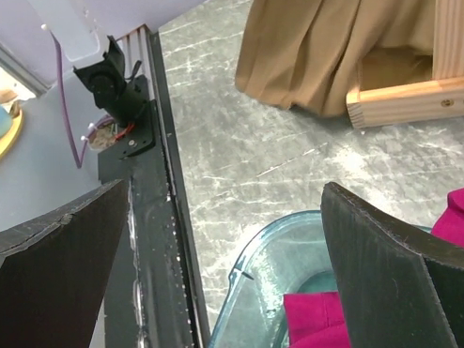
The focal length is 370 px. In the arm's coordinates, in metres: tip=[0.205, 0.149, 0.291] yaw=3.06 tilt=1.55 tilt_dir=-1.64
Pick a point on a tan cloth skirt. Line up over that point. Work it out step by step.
Tan cloth skirt: at (351, 8)
Where the gripper would land: (346, 330)
Error right in the picture ≈ 0.086 m
Error up in the picture ≈ 0.326 m
Picture right, in the arm's axes = (cos(yaw), sin(yaw)) = (cos(3.06), sin(3.06)) = (-0.997, 0.082)
Picture up, in the arm's axes = (-sin(yaw), cos(yaw)) = (-0.082, -0.997)
Move = error right × picture right + error up × picture up = 0.086 × (-0.997, 0.082) + 0.326 × (-0.082, -0.997) = (-0.112, -0.318) m
Target = tip + move = (0.205, 0.149) + (-0.112, -0.318) = (0.093, -0.169) m
Distance to move = √((-0.112)² + (-0.318)²) = 0.337 m
Lined up to begin with (within 0.02 m)? 0.337 ≥ 0.02, so no
